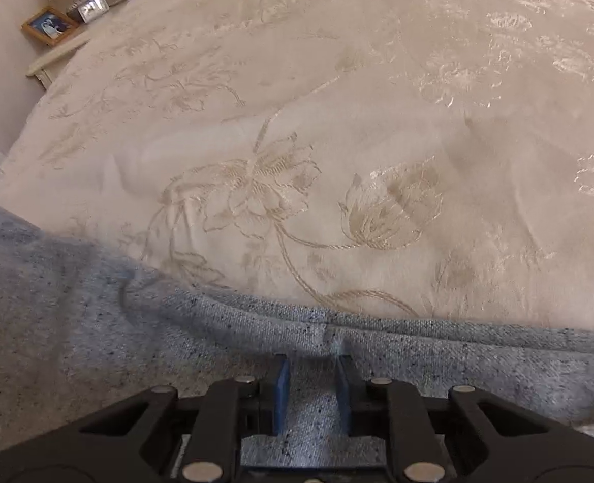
camera to the grey pants near (51,304) distance pls
Use millimetres. Just the number. -> 176
Find the depth of the surface at (301,313). Use millimetres. Just the number. -> 143
How far is the grey pants near (51,304) away from the surface at (301,313) (millimetres)? Just the number. -> 143
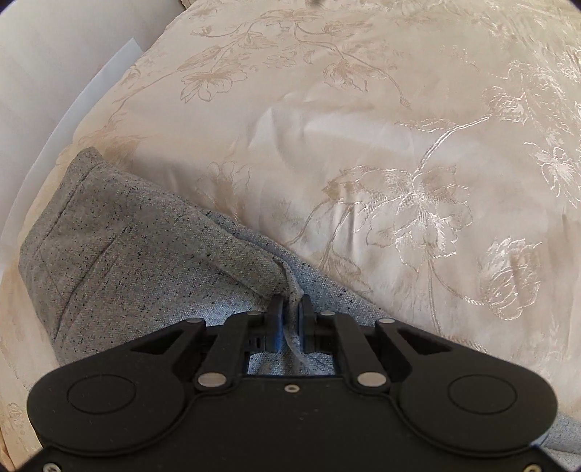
camera to the pants near (145,254) distance pls
Use millimetres. Just the number. -> 161
Find the depth of the surface at (214,139). Use millimetres. Just the number. -> 205
How far is the surface at (198,206) away from the surface at (140,94) (millimetres)? Just the number. -> 212
